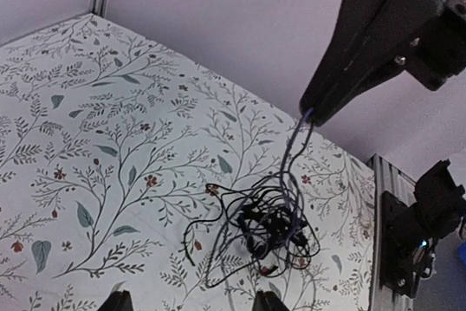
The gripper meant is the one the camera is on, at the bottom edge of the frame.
TCP to the matte printed cloth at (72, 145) along tool axis: 24.8 cm
sideways offset of the matte printed cloth from fingertips: 14.7 cm to the left
